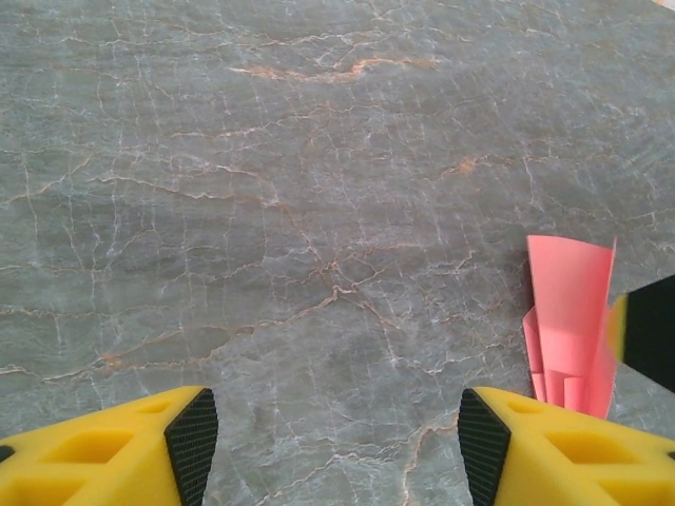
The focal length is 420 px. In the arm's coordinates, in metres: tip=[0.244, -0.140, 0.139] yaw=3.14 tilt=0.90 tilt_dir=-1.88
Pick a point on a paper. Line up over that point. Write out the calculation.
Paper: pixel (573, 364)
Where the gripper would land: (248, 418)
Offset right in the image: about 0.210 m
Offset up in the image: about 0.033 m
Image right, in the arm's axes = (cos(yaw), sin(yaw)) = (cos(3.14), sin(3.14)) = (-1.000, 0.002)
Image up, in the arm's axes = (-sin(yaw), cos(yaw)) = (-0.002, -1.000)
Move = offset right * image right + offset up * image up = 0.210 * (-1.000, 0.002) + 0.033 * (-0.002, -1.000) = (-0.210, -0.033) m
Target = tip + move = (0.244, -0.140) + (-0.210, -0.033) = (0.034, -0.173) m
Length of the move = sqrt((-0.210)^2 + (-0.033)^2) = 0.213 m
Lined up already (within 0.02 m)? 0.213 >= 0.02, so no
